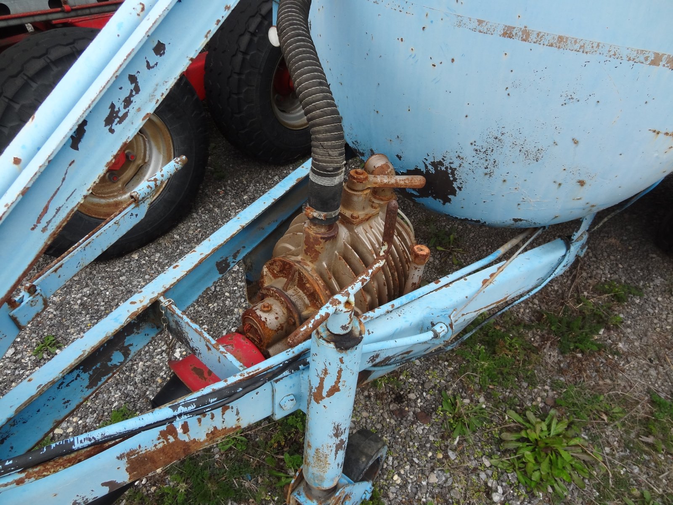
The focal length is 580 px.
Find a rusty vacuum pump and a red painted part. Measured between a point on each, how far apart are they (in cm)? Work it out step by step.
Rusty vacuum pump: pixel (336, 258), depth ≈ 124.4 cm
Red painted part: pixel (204, 373), depth ≈ 120.5 cm
Gap in the image plane ≈ 36.7 cm
Depth gap = 124.4 - 120.5 = 3.9 cm
Total distance = √(gap in the image plane² + depth gap²) = √(36.7² + 3.9²) = 36.9 cm
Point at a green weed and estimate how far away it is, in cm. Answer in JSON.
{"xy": [545, 453], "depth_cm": 152.6}
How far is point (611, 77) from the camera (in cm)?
100.1
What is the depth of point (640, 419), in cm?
162.3
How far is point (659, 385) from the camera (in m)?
1.71
